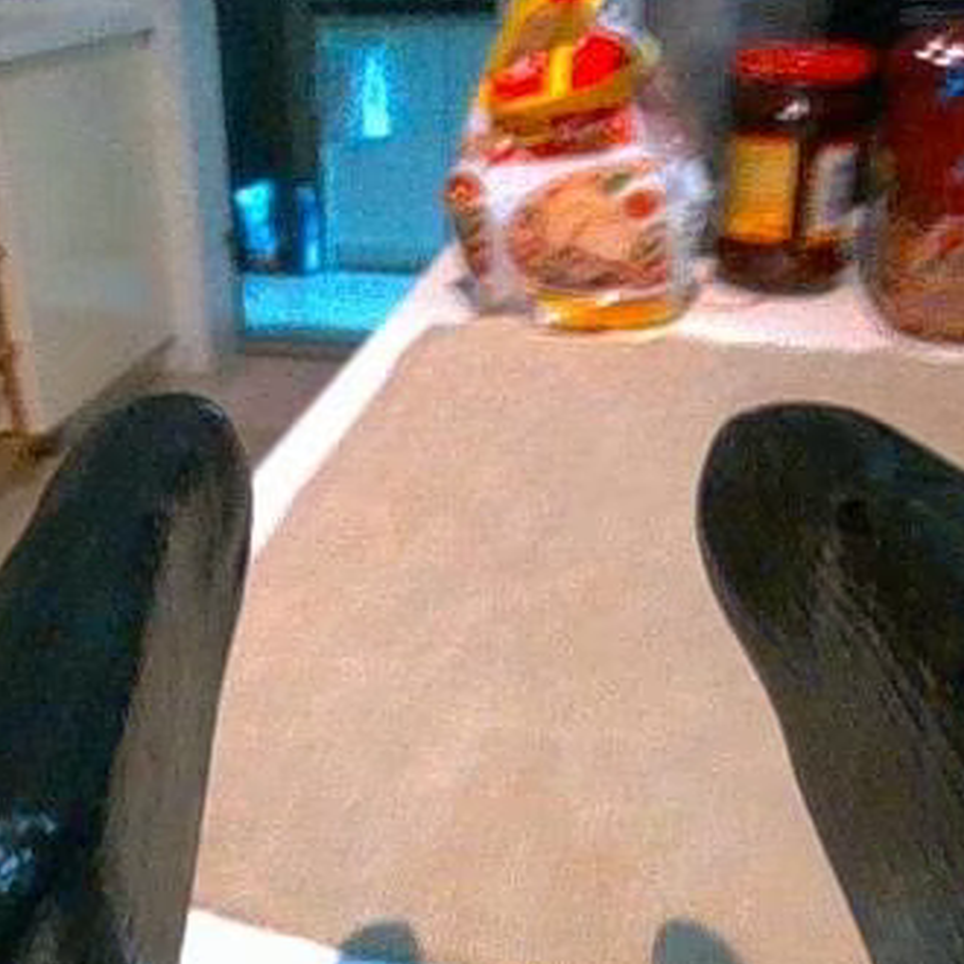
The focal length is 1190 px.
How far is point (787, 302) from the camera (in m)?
0.53
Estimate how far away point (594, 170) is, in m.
0.49
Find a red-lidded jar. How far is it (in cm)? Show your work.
Position in the image: (804, 100)
Edges: (785, 291), (809, 44)
Apparent size = √((809 - 785)² + (291 - 44)²) = 248 px
Physical size ≈ 10.9 cm
Depth = focal length × physical size / apparent size = 1190 × 10.9 / 248 = 52.3 cm
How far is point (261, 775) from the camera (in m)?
0.25
